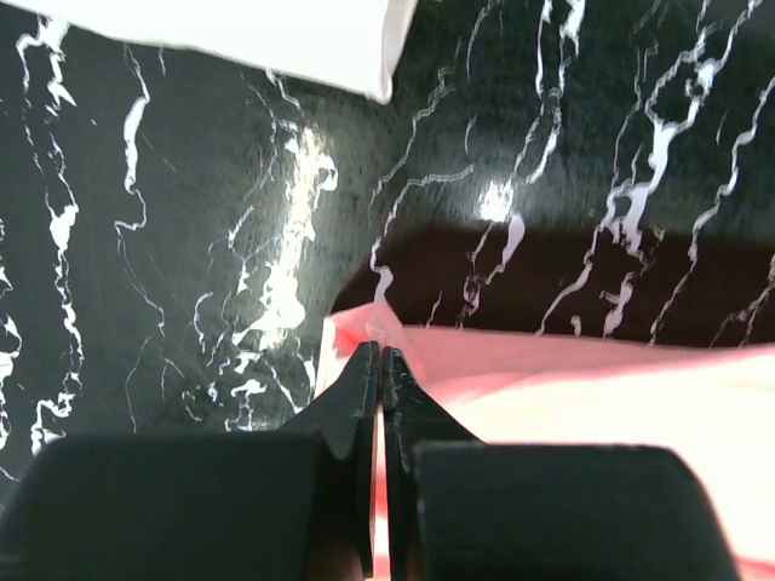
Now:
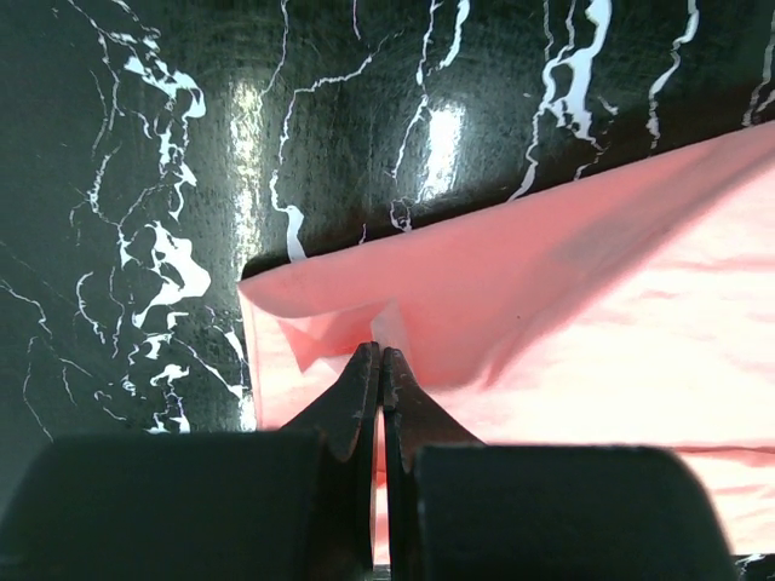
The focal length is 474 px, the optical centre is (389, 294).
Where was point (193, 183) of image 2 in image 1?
[311, 238]
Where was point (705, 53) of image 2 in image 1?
[741, 204]
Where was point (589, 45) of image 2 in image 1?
[647, 184]
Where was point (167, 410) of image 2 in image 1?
[238, 419]
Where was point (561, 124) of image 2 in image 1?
[616, 241]
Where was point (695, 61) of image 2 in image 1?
[733, 209]
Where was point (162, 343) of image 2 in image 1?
[251, 361]
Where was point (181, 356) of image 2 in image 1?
[262, 374]
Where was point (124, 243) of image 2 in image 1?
[244, 275]
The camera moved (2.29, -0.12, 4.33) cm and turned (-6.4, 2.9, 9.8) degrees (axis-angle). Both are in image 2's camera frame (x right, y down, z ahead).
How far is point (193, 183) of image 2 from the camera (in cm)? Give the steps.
Match in image 1: (311, 238)
Lens distortion: small
Corrected for the turn = (311, 238) rotated by (6.4, -2.9, -9.8) degrees = (271, 199)
Parallax in x = 271 − 193 = 78 px
Pixels from centre = 271 − 389 = -118 px
Depth = (focal length × move right − pixels from centre × move ahead) ÷ parallax = (474 × 2.29 − (-118) × 4.33) ÷ 78 = (1085.46 − (-510.94)) ÷ 78 = 1596.4 ÷ 78 = 20.5 cm
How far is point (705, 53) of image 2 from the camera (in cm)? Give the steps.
Match in image 1: (741, 204)
Lens distortion: small
Corrected for the turn = (741, 204) rotated by (6.4, -2.9, -9.8) degrees = (692, 95)
Parallax in y = 95 − 53 = 42 px
Pixels from centre = 95 − 294 = -199 px
Depth = (focal length × move down − pixels from centre × move ahead) ÷ parallax = (474 × (-0.12) − (-199) × 4.33) ÷ 42 = (-56.88 − (-861.67)) ÷ 42 = 804.79 ÷ 42 = 19.2 cm
